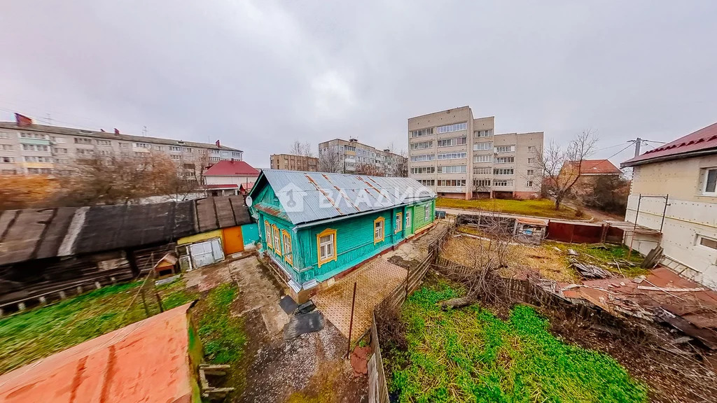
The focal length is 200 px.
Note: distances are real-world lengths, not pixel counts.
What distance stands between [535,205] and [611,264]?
18.8m

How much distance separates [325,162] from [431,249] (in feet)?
115

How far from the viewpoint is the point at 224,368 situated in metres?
5.05

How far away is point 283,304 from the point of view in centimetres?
758

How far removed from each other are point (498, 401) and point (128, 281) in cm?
1511

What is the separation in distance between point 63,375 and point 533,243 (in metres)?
19.8

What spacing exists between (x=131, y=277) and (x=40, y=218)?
472 centimetres

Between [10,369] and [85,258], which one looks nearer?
[10,369]

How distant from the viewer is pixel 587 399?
447 centimetres

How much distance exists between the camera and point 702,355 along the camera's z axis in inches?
205

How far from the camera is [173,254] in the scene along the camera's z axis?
10297mm

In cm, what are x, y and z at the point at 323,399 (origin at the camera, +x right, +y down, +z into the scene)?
(-80, 450, 452)

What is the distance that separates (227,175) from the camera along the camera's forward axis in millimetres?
29797

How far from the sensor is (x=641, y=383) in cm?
476

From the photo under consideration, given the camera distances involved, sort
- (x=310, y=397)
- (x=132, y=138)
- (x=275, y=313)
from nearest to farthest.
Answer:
(x=310, y=397) < (x=275, y=313) < (x=132, y=138)

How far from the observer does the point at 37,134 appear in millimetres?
29750

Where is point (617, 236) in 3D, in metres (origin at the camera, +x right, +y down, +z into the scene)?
(16.26, 2.22, 12.49)

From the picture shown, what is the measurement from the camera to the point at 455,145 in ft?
103

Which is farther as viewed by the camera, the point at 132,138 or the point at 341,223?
the point at 132,138

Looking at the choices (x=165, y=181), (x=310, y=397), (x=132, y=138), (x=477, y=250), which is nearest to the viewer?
(x=310, y=397)

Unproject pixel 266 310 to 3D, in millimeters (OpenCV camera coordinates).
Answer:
(-3366, 4006, 7285)

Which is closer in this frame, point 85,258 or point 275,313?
point 275,313

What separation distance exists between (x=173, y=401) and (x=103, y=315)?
7.80 metres
